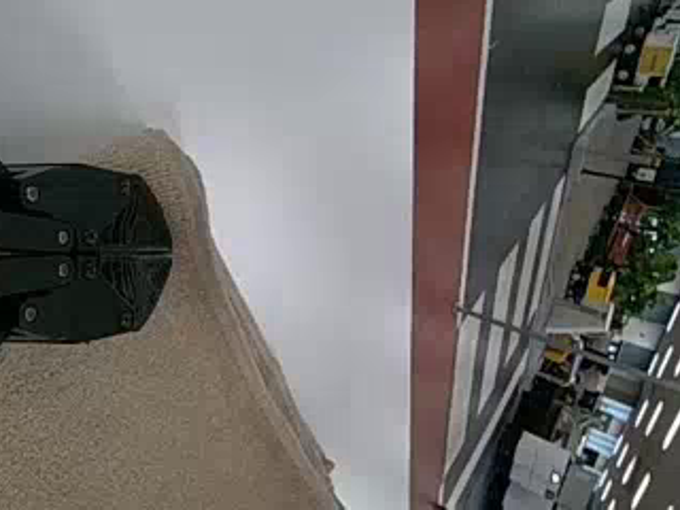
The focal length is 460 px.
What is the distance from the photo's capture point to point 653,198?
980.6 centimetres

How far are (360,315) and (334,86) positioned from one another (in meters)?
0.216

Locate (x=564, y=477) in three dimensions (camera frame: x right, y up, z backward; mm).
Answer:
(3555, -3530, -7379)

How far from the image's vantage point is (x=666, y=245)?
958.0 centimetres

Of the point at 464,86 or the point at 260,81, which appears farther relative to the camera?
the point at 464,86

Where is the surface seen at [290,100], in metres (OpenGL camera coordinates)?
(-0.031, 0.096, -0.285)

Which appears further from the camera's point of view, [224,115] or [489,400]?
[489,400]

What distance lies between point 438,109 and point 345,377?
2176mm

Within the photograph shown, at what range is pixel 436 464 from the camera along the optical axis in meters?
4.589

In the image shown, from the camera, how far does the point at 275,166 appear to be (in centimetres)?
29.2

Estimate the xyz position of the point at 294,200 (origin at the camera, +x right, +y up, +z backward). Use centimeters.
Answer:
(-3.2, 3.7, -31.6)

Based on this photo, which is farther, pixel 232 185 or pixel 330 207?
pixel 330 207

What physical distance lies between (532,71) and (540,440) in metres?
6.172

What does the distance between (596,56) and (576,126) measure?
838 millimetres

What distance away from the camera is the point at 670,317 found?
33.383 ft

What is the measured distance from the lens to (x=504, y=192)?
12.658ft

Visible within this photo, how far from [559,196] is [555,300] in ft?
6.950

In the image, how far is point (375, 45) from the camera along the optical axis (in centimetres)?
33.8

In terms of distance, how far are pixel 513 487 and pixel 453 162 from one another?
7173 mm

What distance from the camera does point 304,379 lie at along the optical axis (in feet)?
1.294

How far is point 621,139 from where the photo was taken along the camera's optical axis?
319.36 inches

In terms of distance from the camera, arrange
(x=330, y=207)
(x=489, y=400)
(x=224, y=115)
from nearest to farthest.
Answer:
(x=224, y=115)
(x=330, y=207)
(x=489, y=400)

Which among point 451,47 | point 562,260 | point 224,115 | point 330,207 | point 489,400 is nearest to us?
point 224,115
